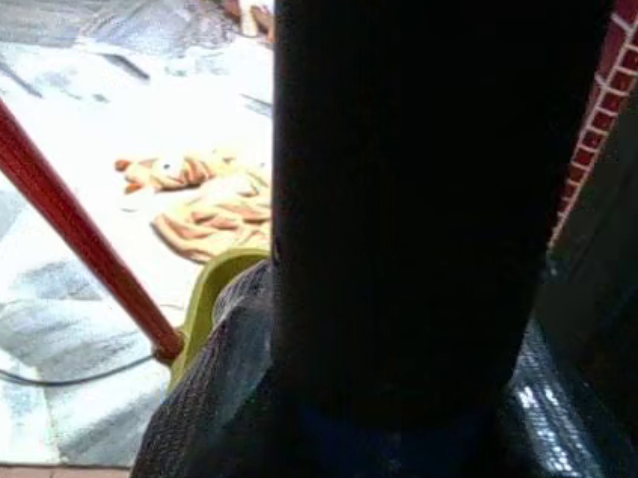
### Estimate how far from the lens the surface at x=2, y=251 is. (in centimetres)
~115.6 centimetres

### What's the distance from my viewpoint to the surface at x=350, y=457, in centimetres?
~6.1 centimetres

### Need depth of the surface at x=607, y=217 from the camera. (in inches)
~24.9 inches

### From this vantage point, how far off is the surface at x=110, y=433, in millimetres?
~905 millimetres

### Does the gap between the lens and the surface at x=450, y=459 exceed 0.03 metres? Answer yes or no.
Yes

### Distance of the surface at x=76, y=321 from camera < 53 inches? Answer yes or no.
Yes

